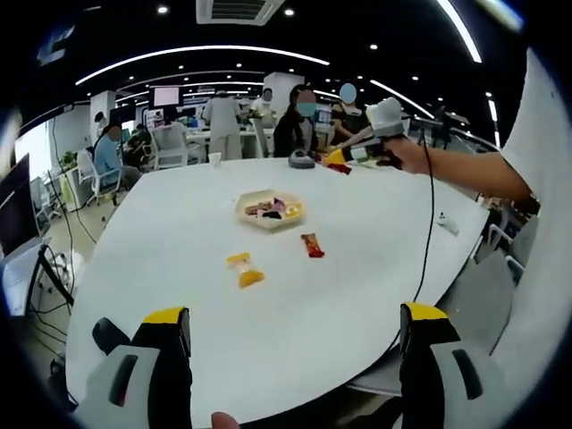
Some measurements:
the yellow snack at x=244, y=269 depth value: 34cm
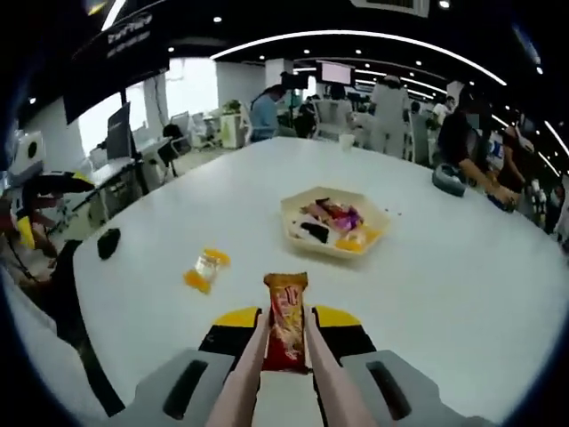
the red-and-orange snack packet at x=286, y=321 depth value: 11cm
